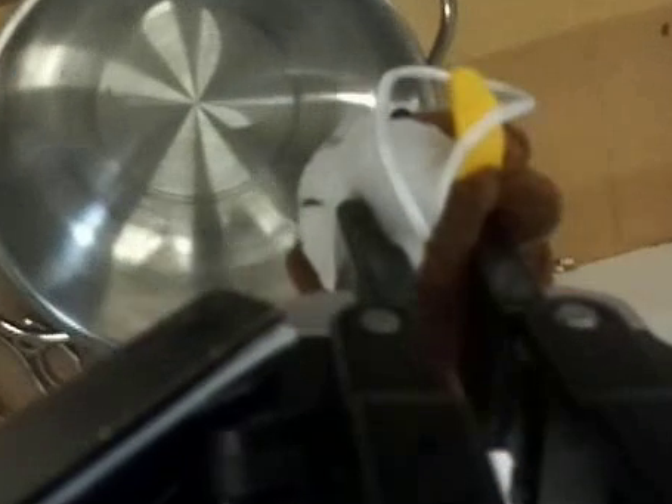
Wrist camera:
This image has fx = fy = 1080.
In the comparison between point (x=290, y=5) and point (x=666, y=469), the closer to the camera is point (x=666, y=469).
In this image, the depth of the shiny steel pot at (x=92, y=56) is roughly two hundred seventy-four millimetres.
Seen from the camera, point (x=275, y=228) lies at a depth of two hundred ninety-five millimetres.
